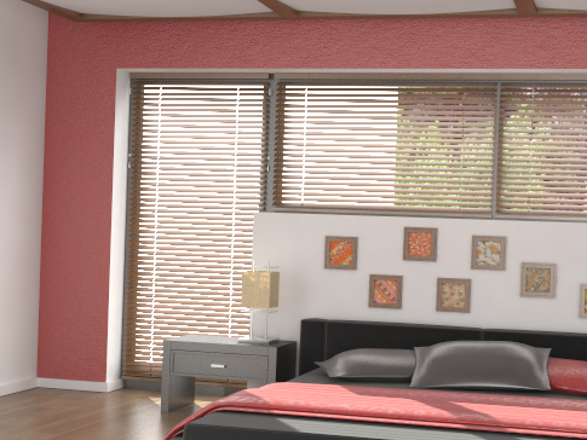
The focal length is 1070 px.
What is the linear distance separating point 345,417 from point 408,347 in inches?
71.4

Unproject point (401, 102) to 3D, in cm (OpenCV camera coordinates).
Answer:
(67, -73, 668)

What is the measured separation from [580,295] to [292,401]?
224 cm

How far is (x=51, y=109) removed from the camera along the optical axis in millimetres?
7183

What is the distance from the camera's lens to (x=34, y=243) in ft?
23.3

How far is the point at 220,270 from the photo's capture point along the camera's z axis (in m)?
7.03

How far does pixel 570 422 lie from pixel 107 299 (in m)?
3.64

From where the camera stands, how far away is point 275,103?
6.95 meters

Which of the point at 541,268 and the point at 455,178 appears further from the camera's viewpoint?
the point at 455,178

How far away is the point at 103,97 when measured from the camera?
708 centimetres

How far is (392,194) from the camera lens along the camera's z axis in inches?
266

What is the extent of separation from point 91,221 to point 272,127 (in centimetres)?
134

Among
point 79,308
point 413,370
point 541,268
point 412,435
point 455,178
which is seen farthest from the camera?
point 79,308

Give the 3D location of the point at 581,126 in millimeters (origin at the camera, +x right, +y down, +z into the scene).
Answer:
(1725, -562, 6355)

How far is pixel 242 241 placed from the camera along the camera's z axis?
697 cm

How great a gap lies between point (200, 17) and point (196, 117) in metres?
0.80

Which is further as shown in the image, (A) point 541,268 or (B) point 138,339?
(B) point 138,339

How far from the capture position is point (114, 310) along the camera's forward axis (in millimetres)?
7118

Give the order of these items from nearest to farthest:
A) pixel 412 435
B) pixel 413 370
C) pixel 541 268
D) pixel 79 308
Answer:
pixel 412 435 → pixel 413 370 → pixel 541 268 → pixel 79 308

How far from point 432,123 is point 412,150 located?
0.21 meters

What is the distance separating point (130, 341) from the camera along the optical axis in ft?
23.6

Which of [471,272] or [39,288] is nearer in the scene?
[471,272]

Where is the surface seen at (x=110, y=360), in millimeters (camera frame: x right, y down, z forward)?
(-1192, 924, 7087)
